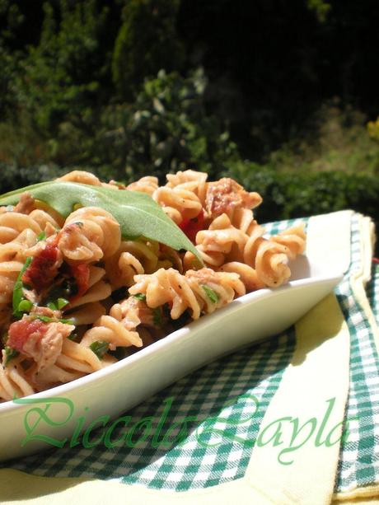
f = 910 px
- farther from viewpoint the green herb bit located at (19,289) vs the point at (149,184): The point at (149,184)
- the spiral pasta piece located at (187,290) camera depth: 30 centimetres
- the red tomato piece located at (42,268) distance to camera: 29 centimetres
